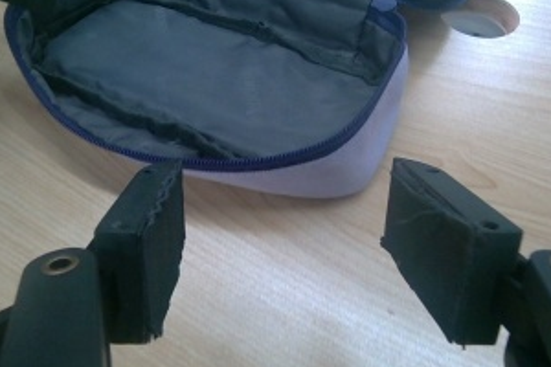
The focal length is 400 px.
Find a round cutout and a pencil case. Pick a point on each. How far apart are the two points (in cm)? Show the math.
Round cutout: pixel (483, 19), depth ~ 27.1 cm
Pencil case: pixel (212, 57), depth ~ 24.1 cm
Offset across the image ~ 18.6 cm
Depth offset = 27.1 - 24.1 = 3.0 cm
Straight-line distance = sqrt(offset across the image**2 + depth offset**2) = sqrt(18.6**2 + 3.0**2) = 18.8 cm
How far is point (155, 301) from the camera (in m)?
0.076
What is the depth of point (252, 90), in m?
0.223
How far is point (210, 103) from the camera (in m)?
0.218
